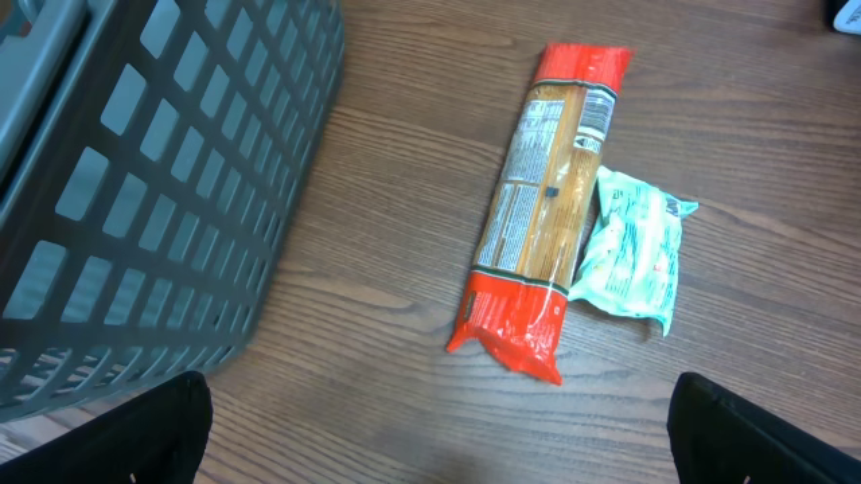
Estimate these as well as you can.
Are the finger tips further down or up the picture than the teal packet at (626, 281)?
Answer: down
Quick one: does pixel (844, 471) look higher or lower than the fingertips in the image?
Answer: lower
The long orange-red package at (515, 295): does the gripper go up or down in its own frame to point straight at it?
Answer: down
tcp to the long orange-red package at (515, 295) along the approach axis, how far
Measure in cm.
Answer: 20.8 centimeters
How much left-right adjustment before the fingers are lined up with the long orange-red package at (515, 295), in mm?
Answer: right: 63 millimeters
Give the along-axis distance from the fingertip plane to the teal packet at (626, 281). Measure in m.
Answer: 0.217 meters
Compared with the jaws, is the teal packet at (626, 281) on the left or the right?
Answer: right
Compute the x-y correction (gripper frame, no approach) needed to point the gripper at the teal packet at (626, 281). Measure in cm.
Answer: right: 14.8 centimeters / down: 10.1 centimeters
